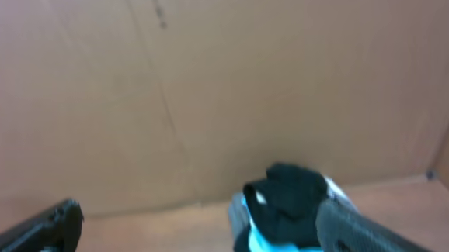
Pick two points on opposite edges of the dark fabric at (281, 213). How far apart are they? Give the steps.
Actual span ≈ 18.0 cm
Edge pixels: (277, 243), (289, 164)
Apparent span = √((289 - 277)² + (243 - 164)²) = 80 px
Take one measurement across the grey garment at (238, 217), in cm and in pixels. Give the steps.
Actual span ≈ 10.0 cm
Edge pixels: (233, 195), (242, 231)
Apparent span = √((242 - 233)² + (231 - 195)²) = 37 px
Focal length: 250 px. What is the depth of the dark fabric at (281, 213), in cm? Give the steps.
Distance = focal length × actual span / apparent span = 250 × 18.0 / 80 = 56.2 cm
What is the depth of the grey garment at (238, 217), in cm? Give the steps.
Distance = focal length × actual span / apparent span = 250 × 10.0 / 37 = 67.6 cm
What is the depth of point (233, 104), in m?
0.591
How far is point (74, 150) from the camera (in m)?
0.672
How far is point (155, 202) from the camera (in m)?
0.803
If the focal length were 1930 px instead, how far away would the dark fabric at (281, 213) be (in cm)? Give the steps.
Distance = focal length × actual span / apparent span = 1930 × 18.0 / 80 = 434.2 cm
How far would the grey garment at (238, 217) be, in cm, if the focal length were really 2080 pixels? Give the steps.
Distance = focal length × actual span / apparent span = 2080 × 10.0 / 37 = 562.2 cm
